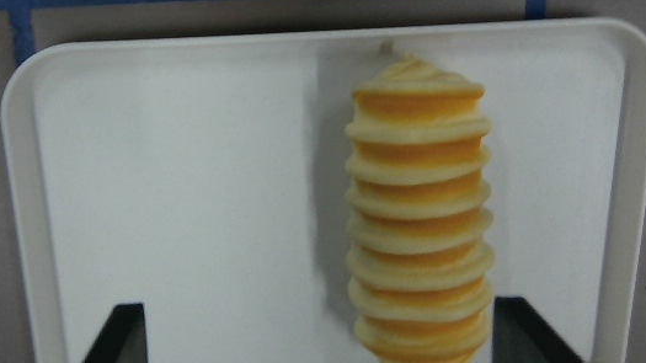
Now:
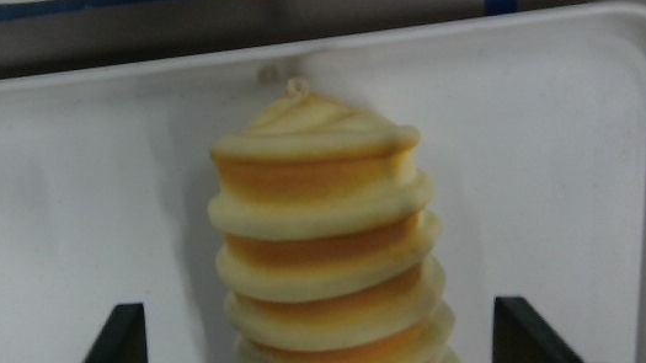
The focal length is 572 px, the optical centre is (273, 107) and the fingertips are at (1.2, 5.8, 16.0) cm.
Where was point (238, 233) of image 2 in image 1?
[373, 140]
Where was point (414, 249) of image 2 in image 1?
[478, 159]
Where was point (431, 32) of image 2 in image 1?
[493, 27]
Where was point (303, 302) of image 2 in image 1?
[412, 185]
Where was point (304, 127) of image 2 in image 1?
[419, 77]
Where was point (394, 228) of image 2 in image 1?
[470, 142]
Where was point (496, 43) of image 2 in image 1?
[530, 38]
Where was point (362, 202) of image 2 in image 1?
[455, 123]
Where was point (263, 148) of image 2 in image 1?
[397, 86]
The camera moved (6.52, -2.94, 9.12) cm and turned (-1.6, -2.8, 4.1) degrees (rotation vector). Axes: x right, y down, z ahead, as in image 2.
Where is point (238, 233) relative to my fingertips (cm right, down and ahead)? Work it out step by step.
Same point in image 1: (373, 140)
Lens distortion: small
Corrected for the turn = (373, 140) rotated by (1.6, 2.8, -4.1) degrees = (403, 116)
Parallax in x = 403 - 238 = 165 px
Pixels from centre = 403 - 273 = 130 px
Depth = (focal length * move right - pixels from centre * move ahead) / parallax = (572 * 6.52 - 130 * 9.12) / 165 = (3729.44 - 1185.6) / 165 = 2543.84 / 165 = 15.4 cm
Right of the camera = (x - centre x) * depth / focal length = (238 - 273) * 15.4 / 572 = -0.9 cm
Down from the camera = (y - centre y) * depth / focal length = (233 - 107) * 15.4 / 572 = 3.4 cm
From the fingertips = (right, down, depth) - fingertips = (-0.9, 3.4, 15.4) - (1.2, 5.8, 16.0) = (-2.1, -2.4, -0.6) cm
Between the fingers? no
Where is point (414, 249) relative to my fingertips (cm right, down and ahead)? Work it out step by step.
Same point in image 1: (478, 159)
Lens distortion: small
Corrected for the turn = (478, 159) rotated by (1.6, 2.8, -4.1) degrees = (512, 128)
Parallax in y = 128 - 249 = -121 px
Pixels from centre = 128 - 107 = 21 px
Depth = (focal length * move down - pixels from centre * move ahead) / parallax = (572 * (-2.94) - 21 * 9.12) / (-121) = (-1681.68 - 191.52) / (-121) = -1873.2 / (-121) = 15.5 cm
Right of the camera = (x - centre x) * depth / focal length = (414 - 273) * 15.5 / 572 = 3.8 cm
Down from the camera = (y - centre y) * depth / focal length = (249 - 107) * 15.5 / 572 = 3.8 cm
From the fingertips = (right, down, depth) - fingertips = (3.8, 3.8, 15.5) - (1.2, 5.8, 16.0) = (2.6, -2.0, -0.5) cm
Between the fingers? no
